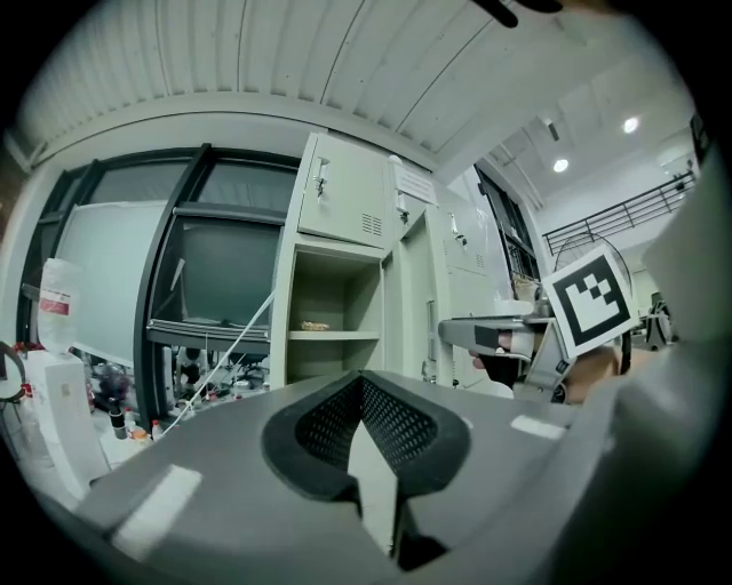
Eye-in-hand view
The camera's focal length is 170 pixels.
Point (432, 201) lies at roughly 663 millimetres from the camera.
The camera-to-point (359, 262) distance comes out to 506 millimetres.
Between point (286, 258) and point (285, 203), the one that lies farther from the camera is point (285, 203).
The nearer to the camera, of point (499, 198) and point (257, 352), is point (257, 352).
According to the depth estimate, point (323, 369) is 741 millimetres from the camera.
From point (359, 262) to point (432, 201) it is 457 millimetres.
